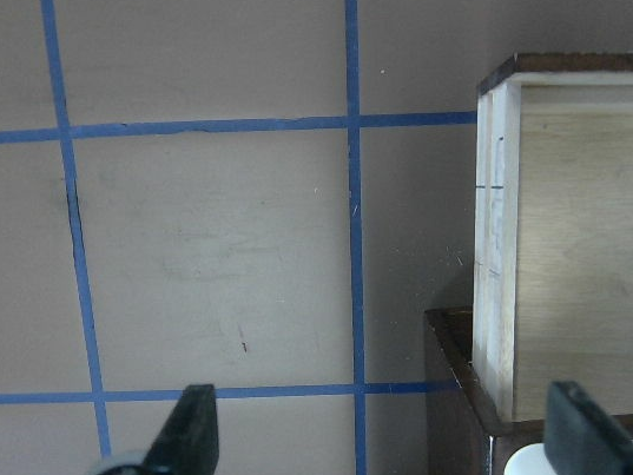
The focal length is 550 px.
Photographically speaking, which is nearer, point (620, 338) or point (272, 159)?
point (620, 338)

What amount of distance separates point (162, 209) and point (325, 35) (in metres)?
0.196

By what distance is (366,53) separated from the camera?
0.444 meters

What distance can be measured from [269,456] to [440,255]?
0.244 m

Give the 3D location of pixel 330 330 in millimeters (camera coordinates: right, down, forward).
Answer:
(13, 82, 485)

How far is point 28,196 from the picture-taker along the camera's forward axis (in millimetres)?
477

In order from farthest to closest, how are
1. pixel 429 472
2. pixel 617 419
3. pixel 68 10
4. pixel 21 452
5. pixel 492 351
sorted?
pixel 21 452, pixel 429 472, pixel 68 10, pixel 492 351, pixel 617 419

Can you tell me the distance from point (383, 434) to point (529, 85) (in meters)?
0.340

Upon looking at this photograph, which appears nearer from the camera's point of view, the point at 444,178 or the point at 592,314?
the point at 592,314

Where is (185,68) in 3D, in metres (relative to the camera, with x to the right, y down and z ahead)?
(-0.105, -0.135, 0.453)

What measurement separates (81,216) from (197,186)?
103 mm

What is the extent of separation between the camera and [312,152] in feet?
1.506

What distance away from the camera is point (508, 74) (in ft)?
0.914

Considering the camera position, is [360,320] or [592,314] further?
[360,320]

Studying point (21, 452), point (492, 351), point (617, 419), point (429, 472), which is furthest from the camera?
point (21, 452)

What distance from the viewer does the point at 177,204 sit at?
0.472m

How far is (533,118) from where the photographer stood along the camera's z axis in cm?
33.7

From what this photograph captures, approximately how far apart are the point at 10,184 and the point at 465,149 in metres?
0.382

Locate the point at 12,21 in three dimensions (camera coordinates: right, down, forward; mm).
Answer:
(-242, -172, 454)

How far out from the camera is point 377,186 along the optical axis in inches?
18.16

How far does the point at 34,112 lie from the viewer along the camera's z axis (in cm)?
46.5

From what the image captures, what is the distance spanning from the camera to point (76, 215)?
478 millimetres

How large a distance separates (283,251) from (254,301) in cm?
5.2
